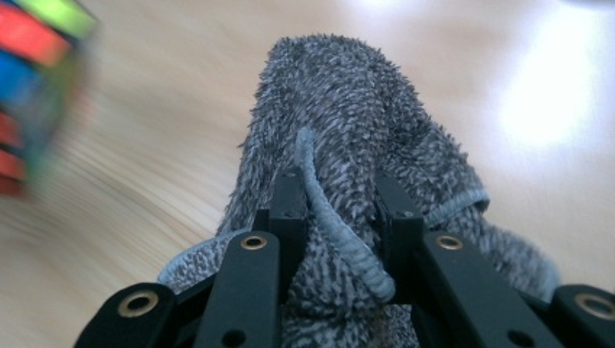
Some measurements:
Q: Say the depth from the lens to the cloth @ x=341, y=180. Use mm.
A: 86 mm
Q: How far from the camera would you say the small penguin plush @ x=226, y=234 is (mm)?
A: I can't answer that: there isn't a small penguin plush in the photo.
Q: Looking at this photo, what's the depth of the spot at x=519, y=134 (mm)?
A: 175 mm
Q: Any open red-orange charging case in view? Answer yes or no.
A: no
